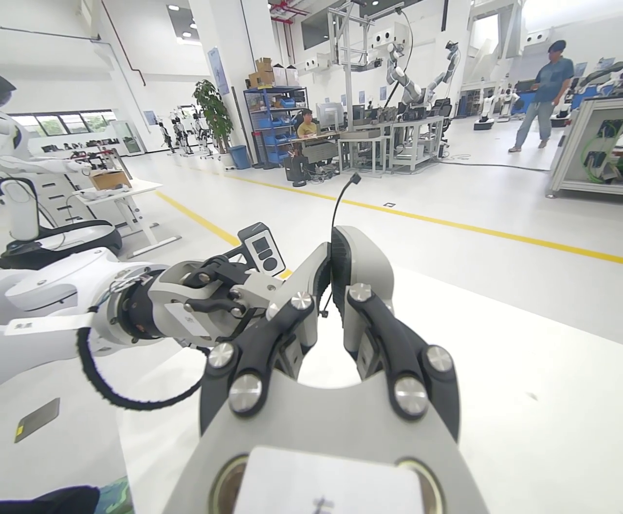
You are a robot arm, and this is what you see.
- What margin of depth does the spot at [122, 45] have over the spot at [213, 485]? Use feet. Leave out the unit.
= 16.1
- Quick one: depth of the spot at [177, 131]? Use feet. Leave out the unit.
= 19.5
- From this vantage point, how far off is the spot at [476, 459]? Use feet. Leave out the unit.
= 0.9
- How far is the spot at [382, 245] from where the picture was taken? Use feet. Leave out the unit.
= 6.3
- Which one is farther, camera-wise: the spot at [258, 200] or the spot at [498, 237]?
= spot at [258, 200]
